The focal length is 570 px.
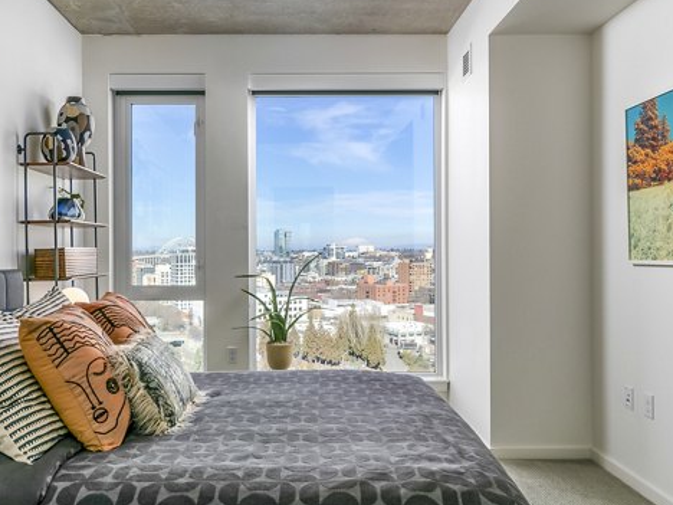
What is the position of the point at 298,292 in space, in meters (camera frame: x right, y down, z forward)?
(-0.28, 0.30, 4.20)

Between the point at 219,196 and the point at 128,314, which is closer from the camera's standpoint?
the point at 128,314

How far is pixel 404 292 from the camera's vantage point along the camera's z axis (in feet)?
13.9

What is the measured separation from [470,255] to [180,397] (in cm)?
216

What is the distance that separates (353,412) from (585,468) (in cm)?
172

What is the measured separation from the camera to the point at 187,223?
409 centimetres

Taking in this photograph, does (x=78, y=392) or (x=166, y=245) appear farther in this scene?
(x=166, y=245)

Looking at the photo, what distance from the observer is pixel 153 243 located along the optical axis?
4.08 metres

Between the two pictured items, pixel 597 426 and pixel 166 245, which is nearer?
pixel 597 426

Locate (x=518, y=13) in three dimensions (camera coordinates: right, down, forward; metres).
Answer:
(0.92, -1.20, 2.91)

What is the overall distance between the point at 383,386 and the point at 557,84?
1987 mm

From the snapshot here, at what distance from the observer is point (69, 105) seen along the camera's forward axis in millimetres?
3279

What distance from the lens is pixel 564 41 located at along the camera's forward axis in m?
3.23

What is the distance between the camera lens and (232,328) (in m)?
3.96

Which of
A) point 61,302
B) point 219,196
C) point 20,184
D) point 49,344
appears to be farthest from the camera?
point 219,196

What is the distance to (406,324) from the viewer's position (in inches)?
166

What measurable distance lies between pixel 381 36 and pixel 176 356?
2756mm

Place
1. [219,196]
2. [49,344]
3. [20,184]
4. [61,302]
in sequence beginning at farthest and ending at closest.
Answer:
[219,196]
[20,184]
[61,302]
[49,344]

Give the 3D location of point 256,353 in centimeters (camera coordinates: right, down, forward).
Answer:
(-56, 71, 403)

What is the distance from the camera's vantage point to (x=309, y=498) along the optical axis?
1.39 m

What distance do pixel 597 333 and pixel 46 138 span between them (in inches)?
126

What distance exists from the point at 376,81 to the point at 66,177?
2151mm

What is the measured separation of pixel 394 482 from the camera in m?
1.45
